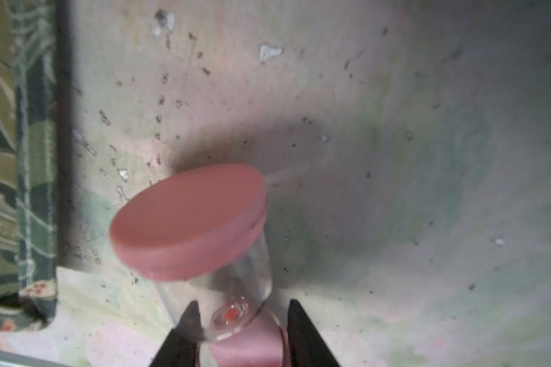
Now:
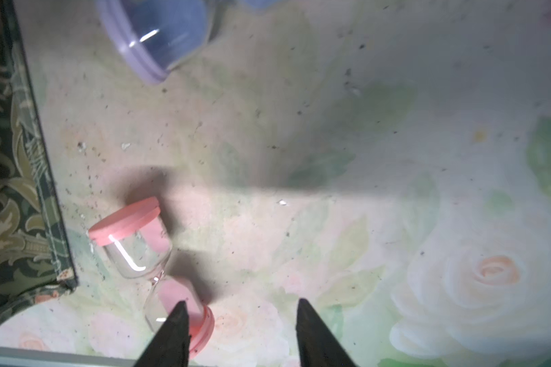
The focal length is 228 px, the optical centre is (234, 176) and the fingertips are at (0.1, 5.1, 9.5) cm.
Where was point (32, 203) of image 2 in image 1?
[1, 122]
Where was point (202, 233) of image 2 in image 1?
[339, 255]
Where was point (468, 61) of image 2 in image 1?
out of view
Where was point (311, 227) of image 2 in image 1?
[514, 286]
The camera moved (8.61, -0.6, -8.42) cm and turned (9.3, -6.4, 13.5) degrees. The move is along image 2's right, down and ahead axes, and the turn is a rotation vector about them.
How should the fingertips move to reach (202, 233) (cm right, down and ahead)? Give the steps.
In image 1: (339, 255)
Lens distortion: small
Without the rotation = (339, 255) rotated by (-9.3, 6.4, -13.5) degrees = (403, 272)
Disparity in x = 403 - 202 = 201 px
Pixels from centre = 403 - 234 = 169 px
Depth = (focal length * move right - pixels from centre * move ahead) / disparity = (228 * 8.61 - 169 * (-8.42)) / 201 = (1963.08 - (-1422.98)) / 201 = 3386.06 / 201 = 16.8 cm
Right of the camera ~ -2.3 cm
Down from the camera ~ 3.9 cm
From the fingertips = (right, down, depth) - fingertips = (-2.3, 3.9, 16.8) - (0.1, 5.1, 9.5) = (-2.4, -1.2, 7.3) cm
Between the fingers? no
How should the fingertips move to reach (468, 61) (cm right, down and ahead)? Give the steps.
In image 1: out of view, so can't triangulate
Depth by eye ~ 13.0 cm
Right of the camera ~ 13.4 cm
Down from the camera ~ -6.2 cm
From the fingertips = (right, down, depth) - fingertips = (13.4, -6.2, 13.0) - (0.1, 5.1, 9.5) = (13.3, -11.3, 3.5) cm
Between the fingers? no
